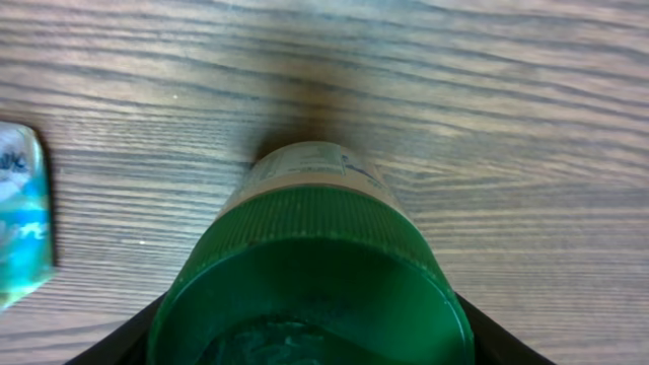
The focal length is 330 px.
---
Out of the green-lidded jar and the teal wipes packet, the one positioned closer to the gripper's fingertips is the green-lidded jar.
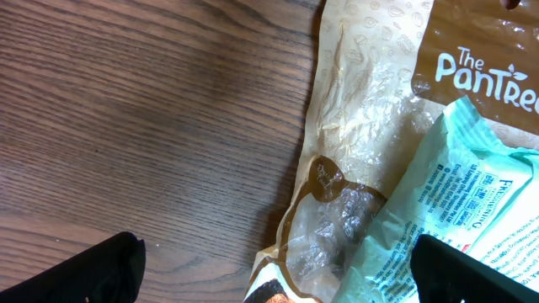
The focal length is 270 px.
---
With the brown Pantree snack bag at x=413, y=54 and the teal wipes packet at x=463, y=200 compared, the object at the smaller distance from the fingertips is the teal wipes packet.
